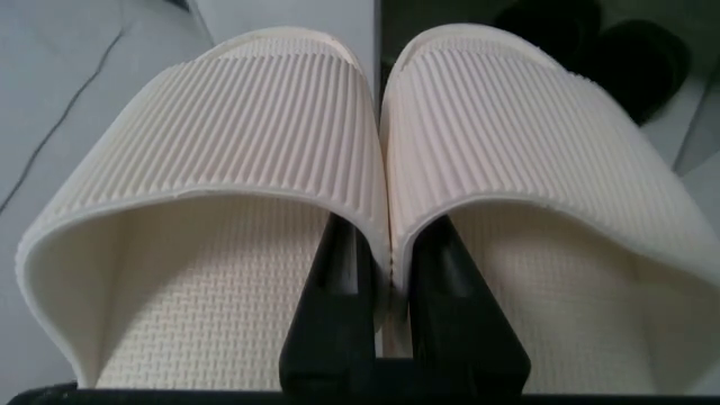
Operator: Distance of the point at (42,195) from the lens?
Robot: The point at (42,195) sits 91.1 cm from the camera.
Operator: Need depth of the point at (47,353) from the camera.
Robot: From the viewpoint of this photo, the point at (47,353) is 70.1 cm away.
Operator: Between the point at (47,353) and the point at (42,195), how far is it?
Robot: The point at (47,353) lies at a distance from the point at (42,195) of about 42.1 cm.
